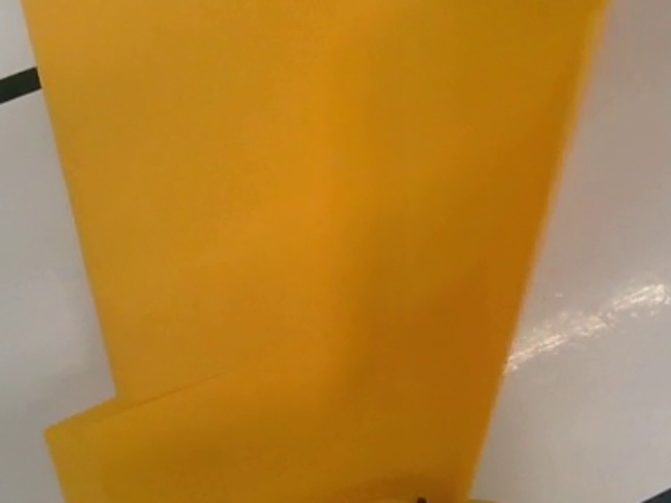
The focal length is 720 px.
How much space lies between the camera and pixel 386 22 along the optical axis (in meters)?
0.12

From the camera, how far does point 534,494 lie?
0.10 meters

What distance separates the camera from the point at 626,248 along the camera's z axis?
108 mm

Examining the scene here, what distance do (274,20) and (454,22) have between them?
0.03m

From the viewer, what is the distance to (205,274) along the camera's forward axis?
111mm

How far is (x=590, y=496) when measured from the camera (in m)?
0.10

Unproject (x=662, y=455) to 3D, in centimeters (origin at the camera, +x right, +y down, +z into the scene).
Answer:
(4.9, 3.1, 10.2)

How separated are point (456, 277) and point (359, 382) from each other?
22 mm

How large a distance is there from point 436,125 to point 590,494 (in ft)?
0.20

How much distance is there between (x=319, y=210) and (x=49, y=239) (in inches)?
1.63

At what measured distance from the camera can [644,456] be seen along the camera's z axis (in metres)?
0.10

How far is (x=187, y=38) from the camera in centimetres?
11.8

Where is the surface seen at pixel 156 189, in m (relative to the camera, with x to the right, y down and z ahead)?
(-0.027, -0.009, 0.114)

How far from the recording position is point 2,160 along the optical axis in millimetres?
119

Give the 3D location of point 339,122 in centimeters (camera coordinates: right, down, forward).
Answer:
(0.1, -2.0, 11.4)

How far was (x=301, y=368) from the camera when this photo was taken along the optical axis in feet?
0.35

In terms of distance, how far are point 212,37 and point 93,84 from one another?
0.02 metres
